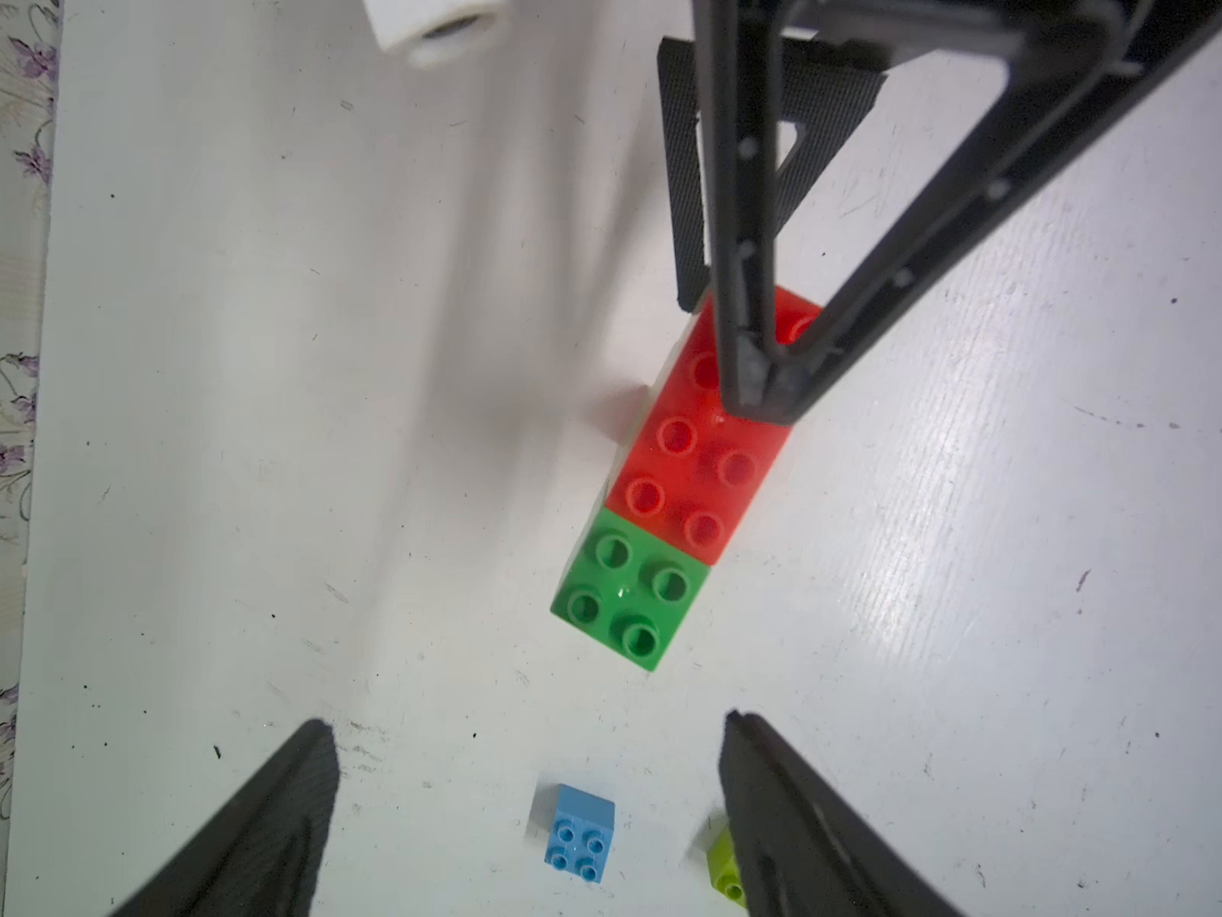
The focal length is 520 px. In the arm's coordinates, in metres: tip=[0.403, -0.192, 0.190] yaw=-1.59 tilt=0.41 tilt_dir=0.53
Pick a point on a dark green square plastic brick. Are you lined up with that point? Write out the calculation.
Dark green square plastic brick: at (632, 584)
Where the gripper would land: (572, 636)
Offset right in the image: about 0.016 m
Offset up in the image: about 0.014 m
Image right, in the arm's axes = (cos(yaw), sin(yaw)) = (cos(-1.59), sin(-1.59)) = (-0.019, -1.000)
Image up, in the arm's axes = (-sin(yaw), cos(yaw)) = (1.000, -0.019)
Move = offset right * image right + offset up * image up = 0.016 * (-0.019, -1.000) + 0.014 * (1.000, -0.019) = (0.014, -0.016) m
New position = tip + move = (0.403, -0.192) + (0.014, -0.016) = (0.417, -0.208) m
Length of the move = sqrt(0.014^2 + (-0.016)^2) = 0.021 m
Lined up (within 0.02 m)? 0.021 >= 0.02, so no
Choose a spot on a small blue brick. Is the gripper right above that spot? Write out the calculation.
Small blue brick: at (581, 835)
Where the gripper would land: (572, 636)
Offset right in the image: about -0.013 m
Offset up in the image: about -0.160 m
Image right, in the arm's axes = (cos(yaw), sin(yaw)) = (cos(-1.59), sin(-1.59)) = (-0.019, -1.000)
Image up, in the arm's axes = (-sin(yaw), cos(yaw)) = (1.000, -0.019)
Move = offset right * image right + offset up * image up = -0.013 * (-0.019, -1.000) + (-0.160) * (1.000, -0.019) = (-0.160, 0.016) m
New position = tip + move = (0.403, -0.192) + (-0.160, 0.016) = (0.243, -0.176) m
Length of the move = sqrt((-0.160)^2 + 0.016^2) = 0.161 m
Lined up (within 0.02 m)? 0.161 >= 0.02, so no
